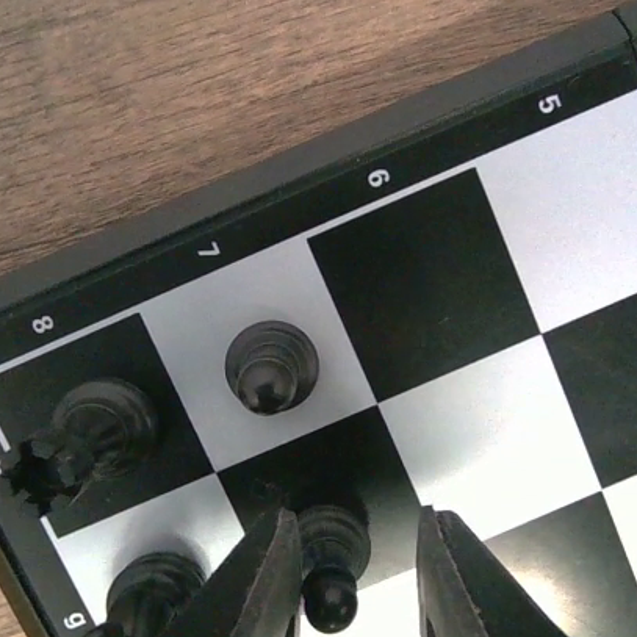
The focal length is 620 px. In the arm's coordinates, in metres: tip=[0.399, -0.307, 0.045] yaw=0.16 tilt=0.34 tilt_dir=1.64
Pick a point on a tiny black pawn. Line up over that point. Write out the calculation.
Tiny black pawn: at (327, 589)
Where the gripper would land: (358, 517)
Offset right in the image ≈ -0.006 m
Offset up in the image ≈ -0.005 m
Image right, in the arm's axes = (cos(yaw), sin(yaw)) = (cos(0.16), sin(0.16)) = (0.987, 0.159)
Image up, in the arm's axes = (-sin(yaw), cos(yaw)) = (-0.159, 0.987)
Move = offset right × image right + offset up × image up = -0.006 × (0.987, 0.159) + (-0.005) × (-0.159, 0.987) = (-0.005, -0.006) m
Goal = tip + move = (0.399, -0.307) + (-0.005, -0.006) = (0.394, -0.313) m
Distance to move = √((-0.005)² + (-0.006)²) = 0.008 m
Lined up already (within 0.02 m)? 0.008 < 0.02, so yes
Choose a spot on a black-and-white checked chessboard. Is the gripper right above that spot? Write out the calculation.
Black-and-white checked chessboard: at (581, 334)
Where the gripper would land: (358, 517)
Offset right in the image ≈ 0.040 m
Offset up in the image ≈ 0.031 m
Image right, in the arm's axes = (cos(yaw), sin(yaw)) = (cos(0.16), sin(0.16)) = (0.987, 0.159)
Image up, in the arm's axes = (-sin(yaw), cos(yaw)) = (-0.159, 0.987)
Move = offset right × image right + offset up × image up = 0.040 × (0.987, 0.159) + 0.031 × (-0.159, 0.987) = (0.035, 0.037) m
Goal = tip + move = (0.399, -0.307) + (0.035, 0.037) = (0.434, -0.270) m
Distance to move = √(0.035² + 0.037²) = 0.051 m
Lined up (within 0.02 m)? 0.051 ≥ 0.02, so no
